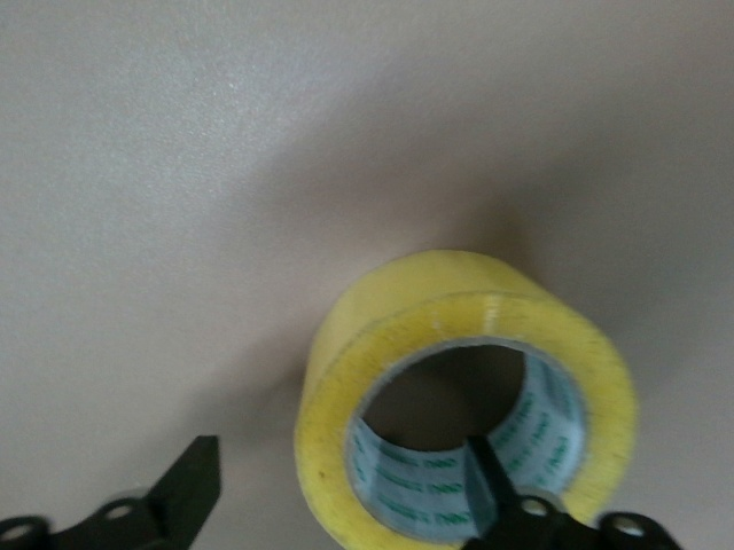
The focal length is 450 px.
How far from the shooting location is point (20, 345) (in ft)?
0.564

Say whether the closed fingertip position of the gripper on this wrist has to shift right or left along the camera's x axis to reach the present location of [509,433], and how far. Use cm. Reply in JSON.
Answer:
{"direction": "right", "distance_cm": 6.7}

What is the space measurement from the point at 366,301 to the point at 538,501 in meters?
0.072

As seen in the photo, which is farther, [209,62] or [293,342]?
[293,342]

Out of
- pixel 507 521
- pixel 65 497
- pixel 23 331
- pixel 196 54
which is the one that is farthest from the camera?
pixel 65 497

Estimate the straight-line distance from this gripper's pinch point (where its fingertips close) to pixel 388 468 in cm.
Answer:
2.3

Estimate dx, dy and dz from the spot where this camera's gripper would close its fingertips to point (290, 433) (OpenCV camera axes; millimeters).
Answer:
(-24, 4, 26)

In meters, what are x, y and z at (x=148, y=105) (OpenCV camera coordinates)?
(-0.075, -0.059, 0.150)

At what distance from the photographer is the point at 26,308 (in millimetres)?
168

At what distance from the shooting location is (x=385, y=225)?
167 mm

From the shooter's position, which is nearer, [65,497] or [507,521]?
[507,521]

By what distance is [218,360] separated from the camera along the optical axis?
179 mm

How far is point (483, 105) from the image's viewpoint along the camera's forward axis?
0.156m

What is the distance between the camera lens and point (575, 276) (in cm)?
17.8

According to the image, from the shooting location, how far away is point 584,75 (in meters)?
0.154

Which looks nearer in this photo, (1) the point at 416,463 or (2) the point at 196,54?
(2) the point at 196,54

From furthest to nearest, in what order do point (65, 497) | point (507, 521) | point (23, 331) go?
point (65, 497) → point (23, 331) → point (507, 521)

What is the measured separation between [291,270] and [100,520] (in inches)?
3.78

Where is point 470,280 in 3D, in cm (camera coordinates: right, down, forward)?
(2.9, 0.0, 13.1)

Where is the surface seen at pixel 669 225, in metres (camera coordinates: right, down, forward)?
(0.117, -0.022, 0.173)

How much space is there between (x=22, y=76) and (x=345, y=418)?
0.152 m

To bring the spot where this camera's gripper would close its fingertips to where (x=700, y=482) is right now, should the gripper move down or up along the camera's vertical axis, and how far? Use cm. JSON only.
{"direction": "down", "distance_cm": 3.7}

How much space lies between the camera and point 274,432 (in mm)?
190

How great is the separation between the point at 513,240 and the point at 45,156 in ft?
0.560

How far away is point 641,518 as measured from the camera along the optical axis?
0.098 metres

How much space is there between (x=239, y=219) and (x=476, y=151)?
90 mm
